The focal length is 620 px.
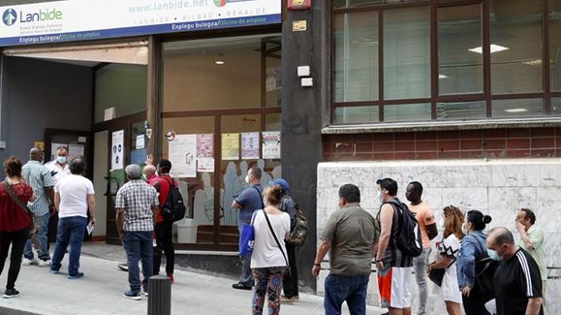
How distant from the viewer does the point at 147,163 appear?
9.95 m

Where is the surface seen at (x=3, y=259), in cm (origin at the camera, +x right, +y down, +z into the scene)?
(-357, 131, 797)

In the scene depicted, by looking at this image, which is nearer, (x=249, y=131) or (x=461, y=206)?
(x=461, y=206)

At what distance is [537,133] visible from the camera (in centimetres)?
891

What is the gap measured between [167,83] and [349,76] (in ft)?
11.3

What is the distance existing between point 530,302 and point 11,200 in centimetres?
614

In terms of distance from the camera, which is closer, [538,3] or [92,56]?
[538,3]

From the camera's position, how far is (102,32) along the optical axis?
11343 millimetres

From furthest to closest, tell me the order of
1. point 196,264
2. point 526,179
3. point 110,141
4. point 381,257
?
point 110,141
point 196,264
point 526,179
point 381,257

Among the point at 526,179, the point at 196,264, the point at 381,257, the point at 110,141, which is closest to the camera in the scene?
the point at 381,257

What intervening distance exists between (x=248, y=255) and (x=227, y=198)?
4.09 metres

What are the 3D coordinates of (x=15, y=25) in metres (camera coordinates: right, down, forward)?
(-5.13, -2.56, 12.04)

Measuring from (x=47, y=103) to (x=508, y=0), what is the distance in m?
9.44

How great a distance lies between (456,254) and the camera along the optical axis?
7.10 m

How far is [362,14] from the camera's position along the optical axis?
10027 mm

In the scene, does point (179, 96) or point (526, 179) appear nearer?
point (526, 179)

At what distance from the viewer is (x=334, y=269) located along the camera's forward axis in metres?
6.34

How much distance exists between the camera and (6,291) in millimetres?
8048

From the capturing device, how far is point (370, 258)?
644 centimetres

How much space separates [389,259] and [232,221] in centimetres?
439

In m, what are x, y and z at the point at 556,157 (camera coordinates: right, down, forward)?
(3.93, 0.00, 8.81)

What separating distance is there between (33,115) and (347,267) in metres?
9.23

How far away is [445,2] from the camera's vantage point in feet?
31.5
